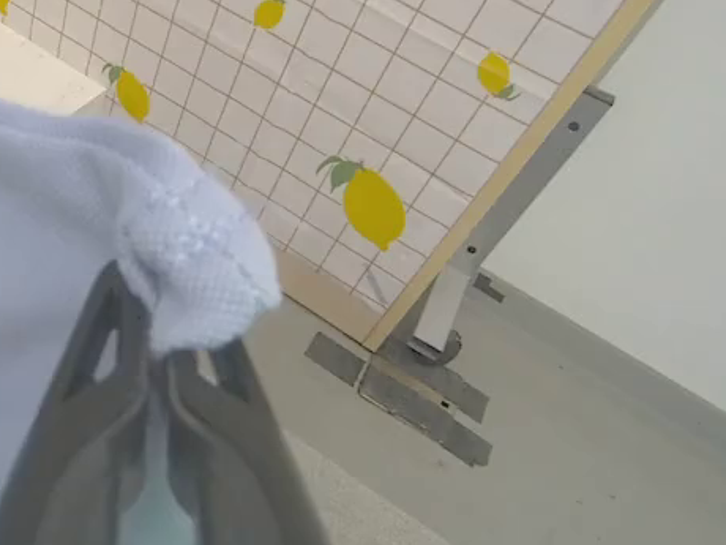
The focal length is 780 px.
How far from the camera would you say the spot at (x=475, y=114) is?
81.2 cm.
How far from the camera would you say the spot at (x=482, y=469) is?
100.0 cm.
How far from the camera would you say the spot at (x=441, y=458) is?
98.3 cm.
